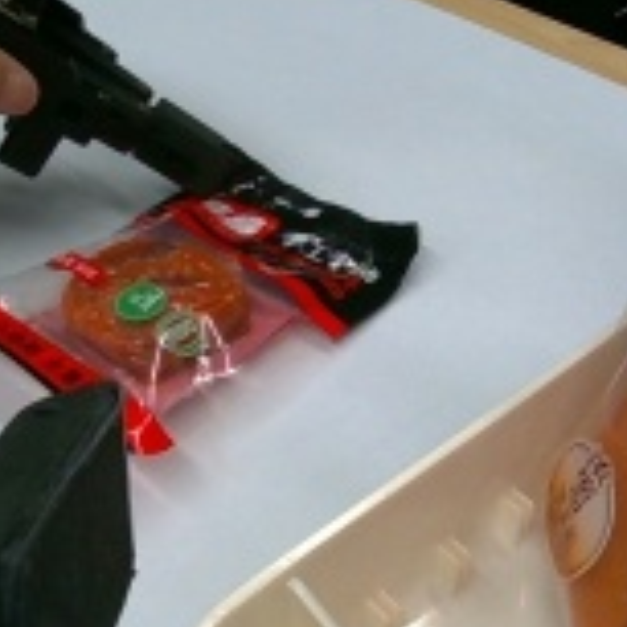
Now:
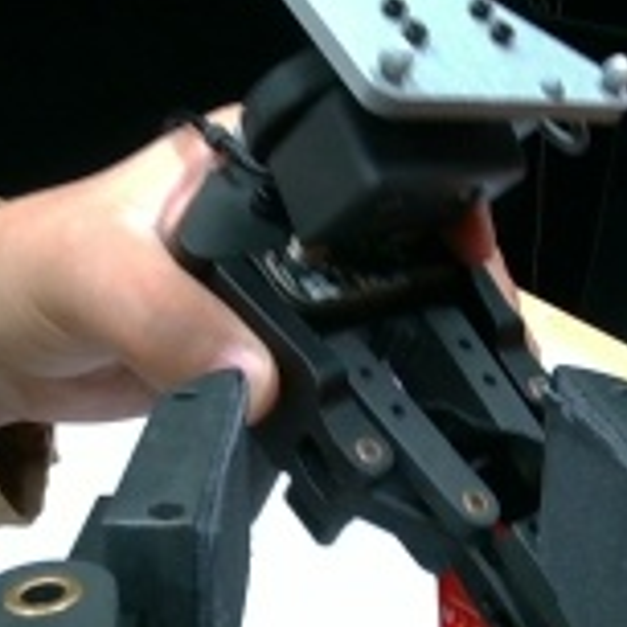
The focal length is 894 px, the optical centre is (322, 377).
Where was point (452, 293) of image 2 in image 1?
moved
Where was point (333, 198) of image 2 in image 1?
moved
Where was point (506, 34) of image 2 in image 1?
moved
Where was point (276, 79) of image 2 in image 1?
moved
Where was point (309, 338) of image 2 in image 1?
moved
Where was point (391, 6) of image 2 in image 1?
out of view
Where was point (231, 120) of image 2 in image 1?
moved
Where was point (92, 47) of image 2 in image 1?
out of view
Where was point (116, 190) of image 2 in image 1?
moved
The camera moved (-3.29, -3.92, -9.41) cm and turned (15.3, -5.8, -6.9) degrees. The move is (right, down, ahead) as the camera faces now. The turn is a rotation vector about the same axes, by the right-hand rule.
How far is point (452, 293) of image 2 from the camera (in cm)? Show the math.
In image 1: it moved, so can't triangulate
Depth by eye ≈ 20.6 cm
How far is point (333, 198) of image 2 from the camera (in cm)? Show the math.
In image 1: it moved, so can't triangulate
Depth by eye ≈ 16.6 cm
